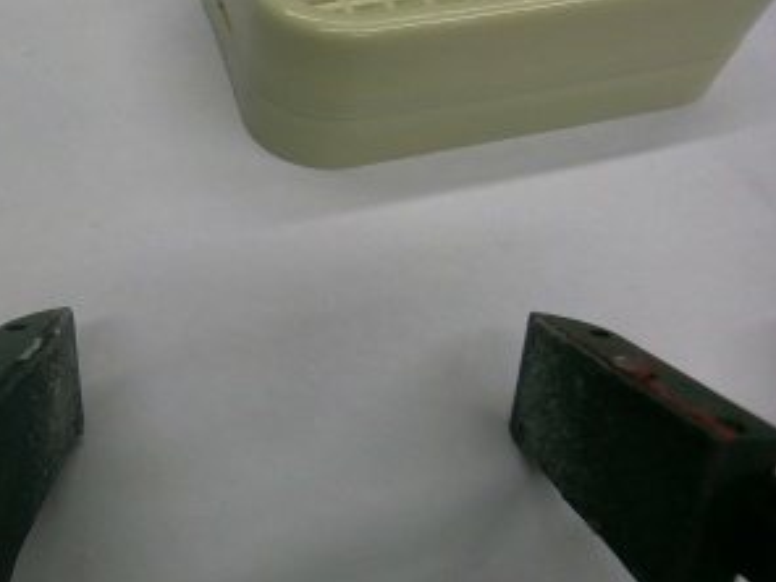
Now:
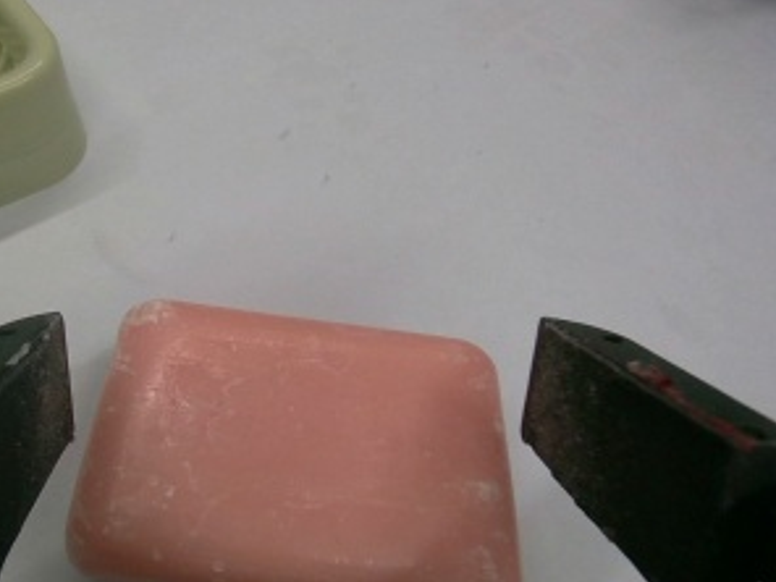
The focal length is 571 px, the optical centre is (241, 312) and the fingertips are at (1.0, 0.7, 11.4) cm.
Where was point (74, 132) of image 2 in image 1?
[726, 53]
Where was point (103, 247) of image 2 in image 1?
[763, 192]
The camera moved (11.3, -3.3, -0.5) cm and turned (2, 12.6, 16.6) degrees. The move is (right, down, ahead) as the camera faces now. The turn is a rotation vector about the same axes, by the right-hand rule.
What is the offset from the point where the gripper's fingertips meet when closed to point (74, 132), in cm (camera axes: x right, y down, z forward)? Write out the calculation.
Same point in image 1: (726, 53)
Lens distortion: small
Without the rotation = (726, 53) rotated by (-2, -12.6, -16.6) degrees = (464, 14)
Parallax in x = 464 − 74 = 390 px
Pixels from centre = 464 − 241 = 223 px
Depth = (focal length × move right − pixels from centre × move ahead) ÷ parallax = (571 × 11.3 − 223 × (-0.5)) ÷ 390 = (6452.3 − (-111.5)) ÷ 390 = 6563.8 ÷ 390 = 16.8 cm
Right of the camera = (x − centre x) × depth ÷ focal length = (74 − 241) × 16.8 ÷ 571 = -4.9 cm
Down from the camera = (y − centre y) × depth ÷ focal length = (132 − 312) × 16.8 ÷ 571 = -5.3 cm
Offset = (right, down, depth) − fingertips = (-4.9, -5.3, 16.8) − (1.0, 0.7, 11.4) = (-5.9, -6.0, 5.4) cm
If I closed now, would that point be between the fingertips? no
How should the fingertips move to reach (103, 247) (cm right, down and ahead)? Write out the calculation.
Same point in image 1: (763, 192)
Lens distortion: small
Without the rotation = (763, 192) rotated by (-2, -12.6, -16.6) degrees = (524, 122)
Parallax in x = 524 − 103 = 421 px
Pixels from centre = 524 − 241 = 283 px
Depth = (focal length × move right − pixels from centre × move ahead) ÷ parallax = (571 × 11.3 − 283 × (-0.5)) ÷ 421 = (6452.3 − (-141.5)) ÷ 421 = 6593.8 ÷ 421 = 15.7 cm
Right of the camera = (x − centre x) × depth ÷ focal length = (103 − 241) × 15.7 ÷ 571 = -3.8 cm
Down from the camera = (y − centre y) × depth ÷ focal length = (247 − 312) × 15.7 ÷ 571 = -1.8 cm
Offset = (right, down, depth) − fingertips = (-3.8, -1.8, 15.7) − (1.0, 0.7, 11.4) = (-4.8, -2.5, 4.3) cm
If I closed now, would that point be between the fingertips? no
